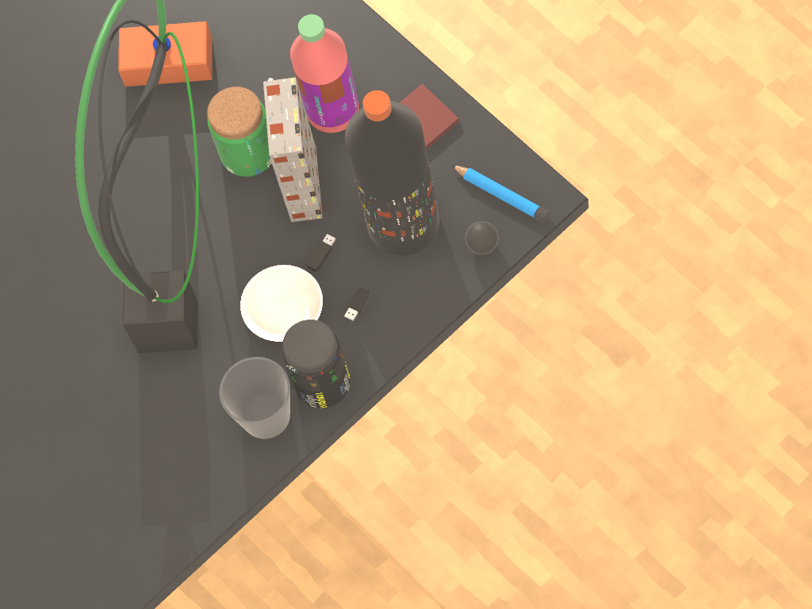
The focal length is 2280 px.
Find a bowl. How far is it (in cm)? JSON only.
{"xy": [280, 300], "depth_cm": 274.7}
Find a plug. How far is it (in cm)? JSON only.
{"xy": [320, 253], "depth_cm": 276.0}
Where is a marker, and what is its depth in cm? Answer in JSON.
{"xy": [503, 193], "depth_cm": 276.3}
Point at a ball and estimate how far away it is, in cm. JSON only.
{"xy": [481, 238], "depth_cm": 271.7}
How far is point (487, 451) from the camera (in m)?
3.350
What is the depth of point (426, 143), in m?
2.805
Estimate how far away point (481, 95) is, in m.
3.580
